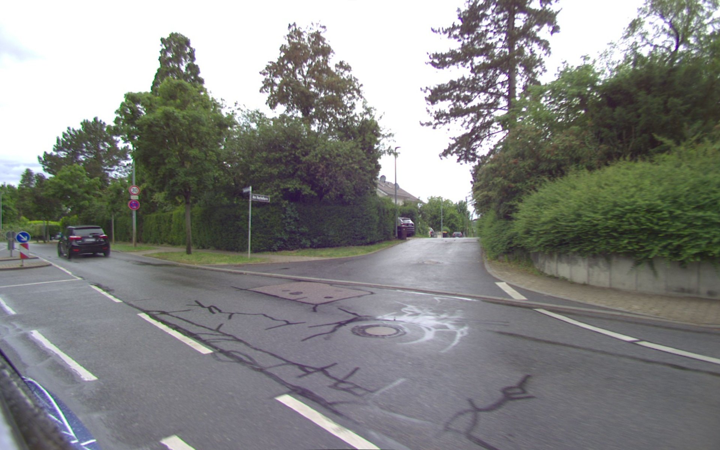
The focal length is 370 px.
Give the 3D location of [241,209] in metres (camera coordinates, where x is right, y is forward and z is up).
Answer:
(-5.91, 19.53, 0.75)

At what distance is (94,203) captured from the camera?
3326cm

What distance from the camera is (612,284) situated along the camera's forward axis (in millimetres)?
8278

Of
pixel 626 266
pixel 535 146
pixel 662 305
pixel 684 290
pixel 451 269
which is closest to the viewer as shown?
pixel 662 305

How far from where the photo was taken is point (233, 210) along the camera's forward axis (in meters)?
20.1

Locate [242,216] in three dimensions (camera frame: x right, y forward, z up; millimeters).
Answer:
(-5638, 18855, 346)

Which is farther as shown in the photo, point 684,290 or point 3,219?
point 3,219

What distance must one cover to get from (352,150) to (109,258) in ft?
43.6

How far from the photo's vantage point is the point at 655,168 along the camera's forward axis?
28.9ft

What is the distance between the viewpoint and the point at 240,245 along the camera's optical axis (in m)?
19.0

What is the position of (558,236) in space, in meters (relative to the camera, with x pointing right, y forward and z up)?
(5.14, 9.43, -0.32)

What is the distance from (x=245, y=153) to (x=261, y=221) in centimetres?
340

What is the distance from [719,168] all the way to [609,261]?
2.84 meters

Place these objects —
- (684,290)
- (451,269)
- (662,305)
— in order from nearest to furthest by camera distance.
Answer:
(662,305)
(684,290)
(451,269)

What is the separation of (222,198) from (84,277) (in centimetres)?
1058

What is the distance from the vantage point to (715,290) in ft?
23.0

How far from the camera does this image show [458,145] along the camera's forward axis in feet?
75.6

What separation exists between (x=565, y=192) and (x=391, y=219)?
13924 millimetres

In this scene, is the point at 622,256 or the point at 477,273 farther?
the point at 477,273

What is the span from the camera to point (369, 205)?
20.9 metres

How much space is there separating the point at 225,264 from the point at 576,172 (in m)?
12.5

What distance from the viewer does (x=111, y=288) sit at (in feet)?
31.1

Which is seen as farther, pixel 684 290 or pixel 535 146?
pixel 535 146
